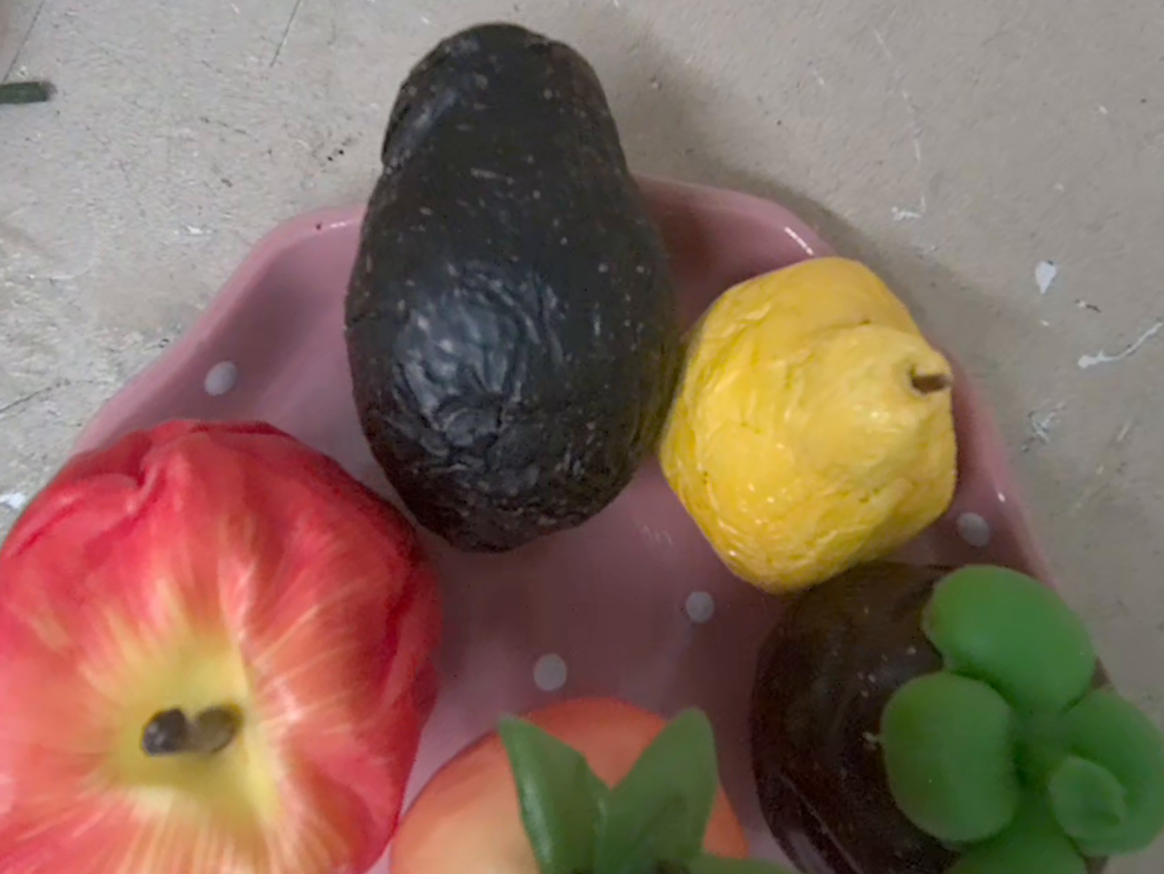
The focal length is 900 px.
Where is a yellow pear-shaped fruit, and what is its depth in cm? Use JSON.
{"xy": [808, 436], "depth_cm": 14.1}
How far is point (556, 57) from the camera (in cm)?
14.5
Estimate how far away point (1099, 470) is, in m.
0.211
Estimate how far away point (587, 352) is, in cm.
13.8
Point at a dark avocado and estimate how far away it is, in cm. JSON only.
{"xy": [507, 298], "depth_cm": 13.3}
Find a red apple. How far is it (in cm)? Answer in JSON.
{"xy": [179, 696], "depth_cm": 10.7}
